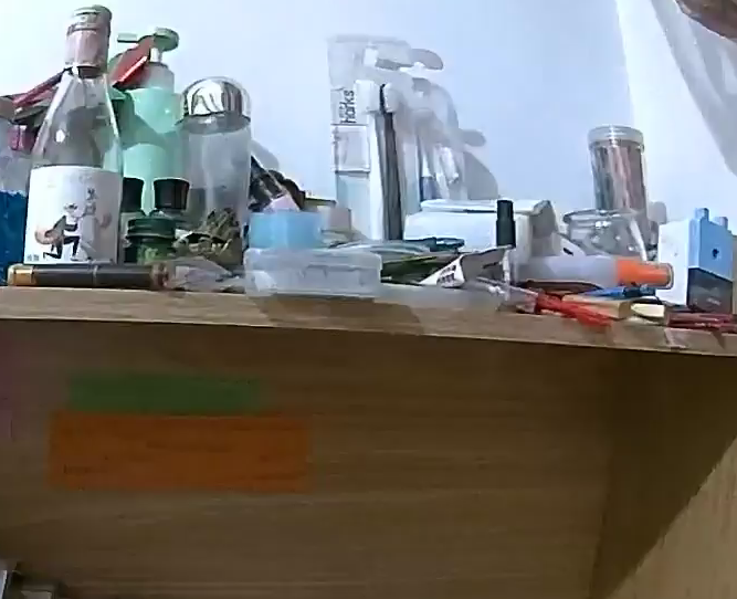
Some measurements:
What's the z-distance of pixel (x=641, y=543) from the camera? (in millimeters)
572
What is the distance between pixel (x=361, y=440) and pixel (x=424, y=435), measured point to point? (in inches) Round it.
2
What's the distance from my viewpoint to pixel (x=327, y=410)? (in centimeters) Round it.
55
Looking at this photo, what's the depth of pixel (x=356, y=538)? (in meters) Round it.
0.55
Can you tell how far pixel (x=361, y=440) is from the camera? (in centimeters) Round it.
56
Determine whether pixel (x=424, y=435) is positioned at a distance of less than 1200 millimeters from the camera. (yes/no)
yes
